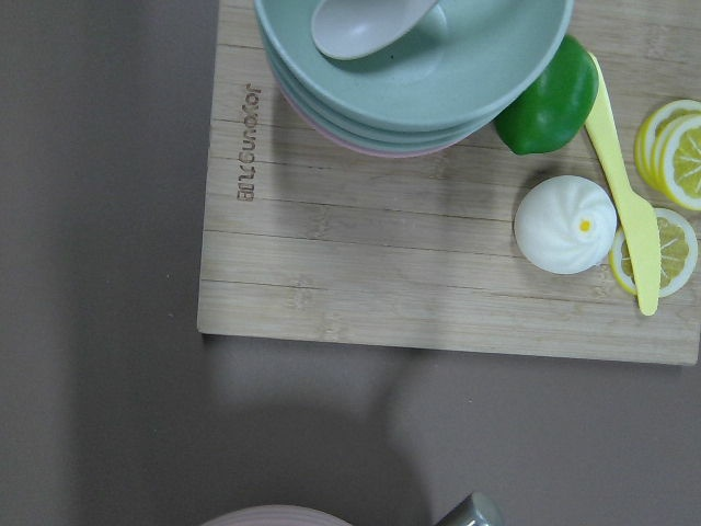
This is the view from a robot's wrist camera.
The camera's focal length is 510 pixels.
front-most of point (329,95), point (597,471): point (329,95)
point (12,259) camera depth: 31.8 centimetres
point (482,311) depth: 32.6 centimetres
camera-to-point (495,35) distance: 24.7 centimetres
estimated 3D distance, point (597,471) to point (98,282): 36.1 centimetres
